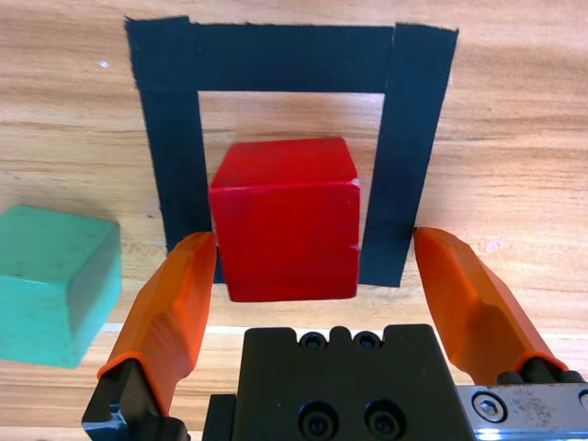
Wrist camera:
depth from camera for the point at [209, 136]
(Unit: m)
Answer:
It's 0.128m away.
How far into the scene is the point at [326, 282], counting from the camera in m?
Answer:
Its depth is about 0.110m.
Quick sanity check: the point at [107, 46] more than 0.053m out from the camera?
Answer:
yep
Depth reading at the point at [493, 243] in m?
Answer:
The depth is 0.149m.
The point at [429, 319] is less than 0.099m from camera, true?
Answer:
nope
Which is more close to camera, the point at [534, 417] or the point at [86, 116]?
Answer:
The point at [534, 417] is closest.
Give an estimate of the distance between the point at [209, 136] and the point at [326, 282]. (Unit: m)
Answer:
I'd say 0.065m.
